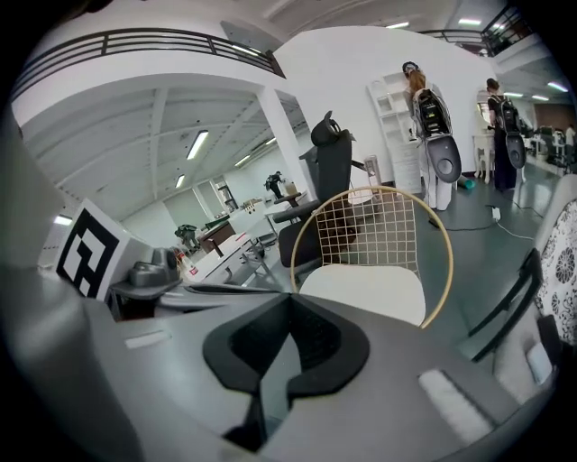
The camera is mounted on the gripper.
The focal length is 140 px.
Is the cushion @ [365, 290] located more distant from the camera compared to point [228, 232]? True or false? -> false
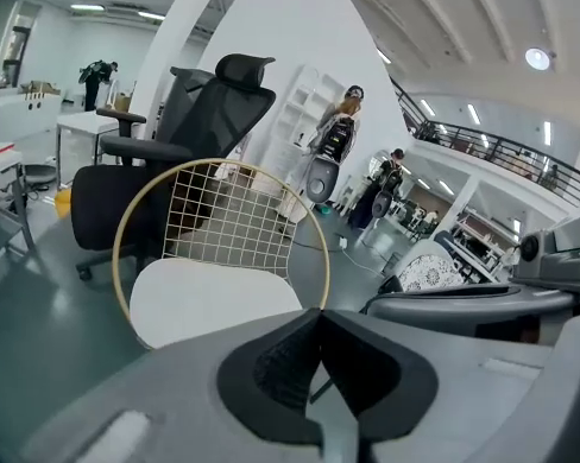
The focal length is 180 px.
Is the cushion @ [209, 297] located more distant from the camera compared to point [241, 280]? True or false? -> false
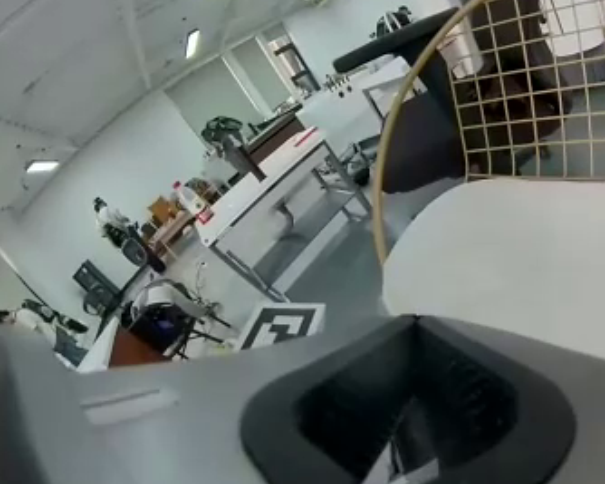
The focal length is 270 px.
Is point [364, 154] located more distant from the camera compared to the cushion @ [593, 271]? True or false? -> true
